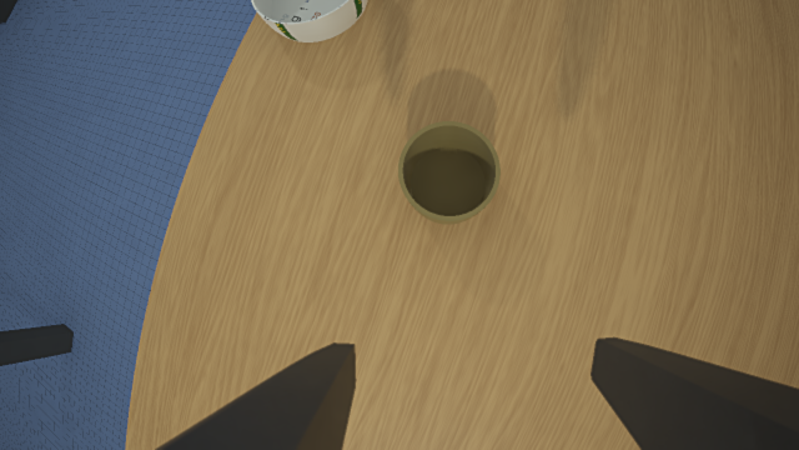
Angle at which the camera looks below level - 82 deg
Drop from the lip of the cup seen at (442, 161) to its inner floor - 3.8 cm
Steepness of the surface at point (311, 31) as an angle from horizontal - 84 deg
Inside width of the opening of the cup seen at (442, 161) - 5.2 cm
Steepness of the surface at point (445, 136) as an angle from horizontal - 87 deg
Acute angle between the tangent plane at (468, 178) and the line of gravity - 90 deg
